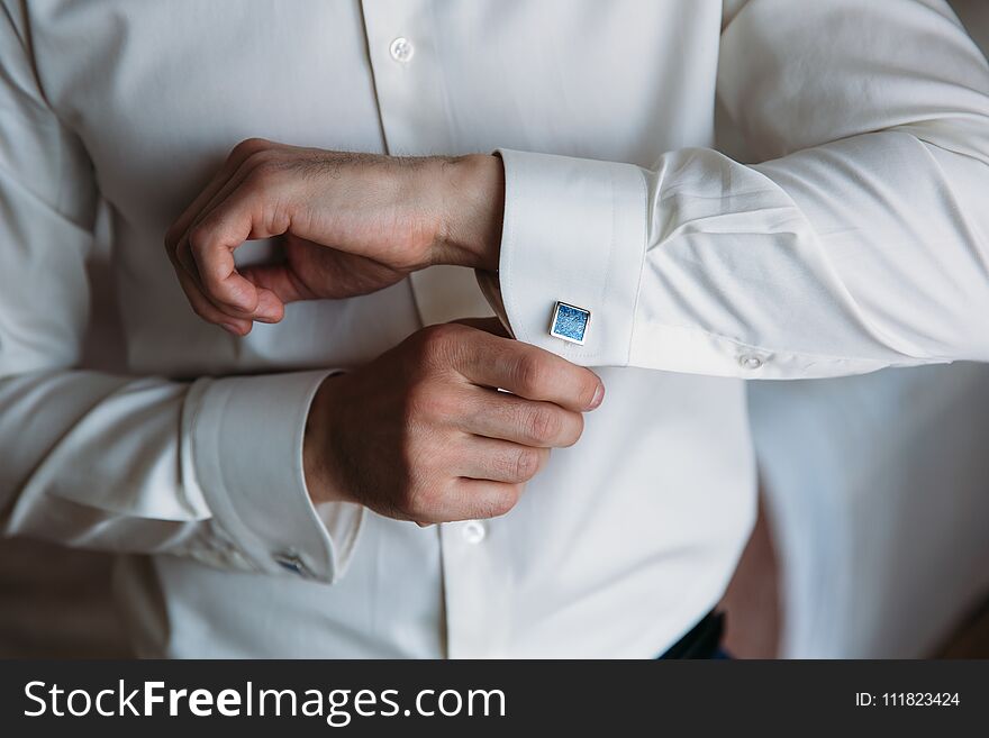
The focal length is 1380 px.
width (the shirt cuff located at [572, 251])	2.7 inches
measured depth of the shirt cuff located at [572, 251]	25.7 inches
